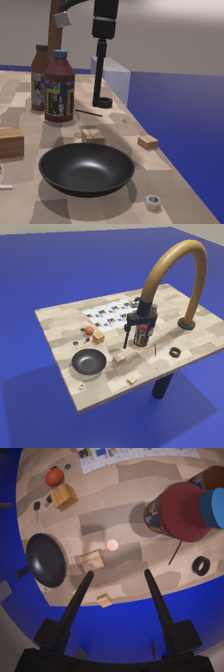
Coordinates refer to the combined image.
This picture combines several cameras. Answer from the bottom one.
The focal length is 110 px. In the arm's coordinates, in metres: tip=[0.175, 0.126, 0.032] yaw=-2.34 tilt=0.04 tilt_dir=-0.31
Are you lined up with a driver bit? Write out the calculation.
Driver bit: at (175, 553)
Going straight down, the gripper lands at: (120, 557)
Error right in the picture ≈ 0.118 m
Error up in the picture ≈ 0.009 m
Picture right, in the arm's axes = (cos(yaw), sin(yaw)) = (cos(-2.34), sin(-2.34)) = (-0.696, -0.718)
Picture up, in the arm's axes = (-sin(yaw), cos(yaw)) = (0.718, -0.696)
Move = error right × picture right + error up × picture up = 0.118 × (-0.696, -0.718) + 0.009 × (0.718, -0.696) = (-0.076, -0.091) m
New position = tip + move = (0.175, 0.126) + (-0.076, -0.091) = (0.099, 0.035) m
Length of the move = √((-0.076)² + (-0.091)²) = 0.119 m
Lined up (within 0.02 m)? 0.119 ≥ 0.02, so no
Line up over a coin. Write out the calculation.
Coin: at (112, 544)
Going straight down, the gripper lands at: (120, 557)
Error right in the picture ≈ -0.015 m
Error up in the picture ≈ 0.029 m
Picture right, in the arm's axes = (cos(yaw), sin(yaw)) = (cos(-2.34), sin(-2.34)) = (-0.696, -0.718)
Picture up, in the arm's axes = (-sin(yaw), cos(yaw)) = (0.718, -0.696)
Move = error right × picture right + error up × picture up = -0.015 × (-0.696, -0.718) + 0.029 × (0.718, -0.696) = (0.031, -0.009) m
New position = tip + move = (0.175, 0.126) + (0.031, -0.009) = (0.206, 0.117) m
Length of the move = √(0.031² + (-0.009)²) = 0.032 m
Lined up before the move (within 0.02 m)? 0.032 ≥ 0.02, so no
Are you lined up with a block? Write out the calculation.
Block: at (93, 560)
Going straight down, the gripper lands at: (120, 557)
Error right in the picture ≈ -0.051 m
Error up in the picture ≈ 0.004 m
Picture right, in the arm's axes = (cos(yaw), sin(yaw)) = (cos(-2.34), sin(-2.34)) = (-0.696, -0.718)
Picture up, in the arm's axes = (-sin(yaw), cos(yaw)) = (0.718, -0.696)
Move = error right × picture right + error up × picture up = -0.051 × (-0.696, -0.718) + 0.004 × (0.718, -0.696) = (0.038, 0.034) m
New position = tip + move = (0.175, 0.126) + (0.038, 0.034) = (0.213, 0.160) m
Length of the move = √(0.038² + 0.034²) = 0.051 m
Lined up (within 0.02 m)? 0.051 ≥ 0.02, so no
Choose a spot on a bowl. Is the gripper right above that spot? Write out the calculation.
Bowl: at (46, 560)
Going straight down, the gripper lands at: (120, 557)
Error right in the picture ≈ -0.195 m
Error up in the picture ≈ 0.000 m
Picture right, in the arm's axes = (cos(yaw), sin(yaw)) = (cos(-2.34), sin(-2.34)) = (-0.696, -0.718)
Picture up, in the arm's axes = (-sin(yaw), cos(yaw)) = (0.718, -0.696)
Move = error right × picture right + error up × picture up = -0.195 × (-0.696, -0.718) + 0.000 × (0.718, -0.696) = (0.136, 0.140) m
New position = tip + move = (0.175, 0.126) + (0.136, 0.140) = (0.311, 0.266) m
Length of the move = √(0.136² + 0.140²) = 0.195 m
Lined up (within 0.02 m)? 0.195 ≥ 0.02, so no
